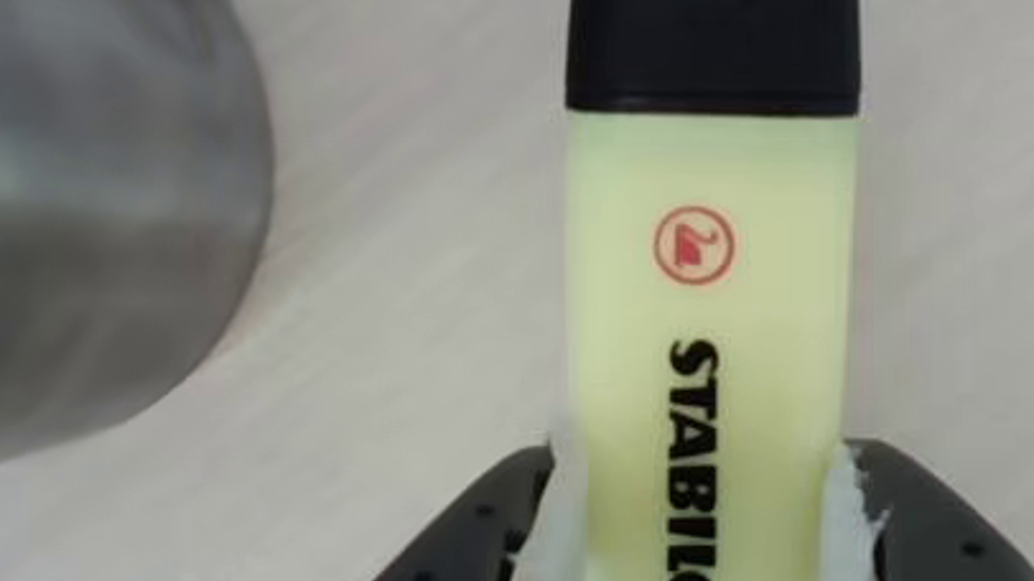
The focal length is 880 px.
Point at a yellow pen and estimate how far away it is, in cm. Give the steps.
Pixel: (709, 245)
Opposite edges: (571, 309), (846, 309)
Size in pixels = 846 - 571 = 275 px
Physical size ~ 3.6 cm
Depth = focal length * physical size / size in pixels = 880 * 3.6 / 275 = 11.5 cm
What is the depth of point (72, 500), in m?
0.176
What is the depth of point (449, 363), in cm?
16.5
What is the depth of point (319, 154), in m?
0.155
